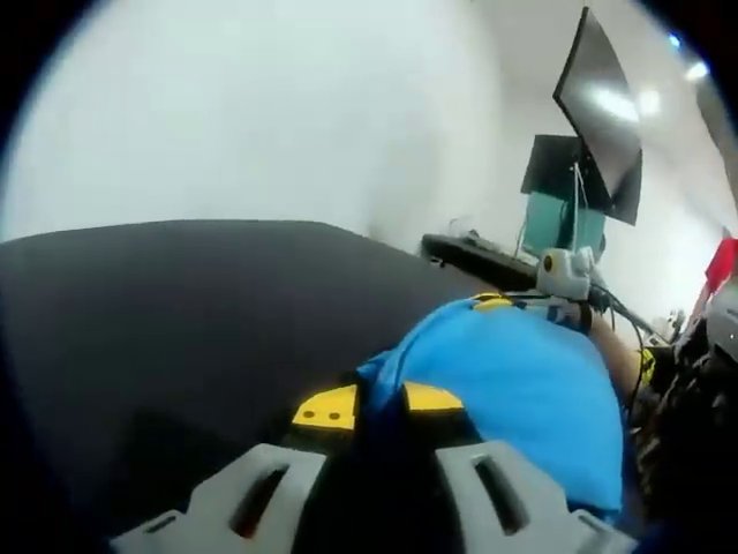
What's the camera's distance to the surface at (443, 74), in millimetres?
740 mm

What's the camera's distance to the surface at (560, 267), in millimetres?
255 mm

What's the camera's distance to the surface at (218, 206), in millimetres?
406 mm

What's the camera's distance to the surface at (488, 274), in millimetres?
1094 mm

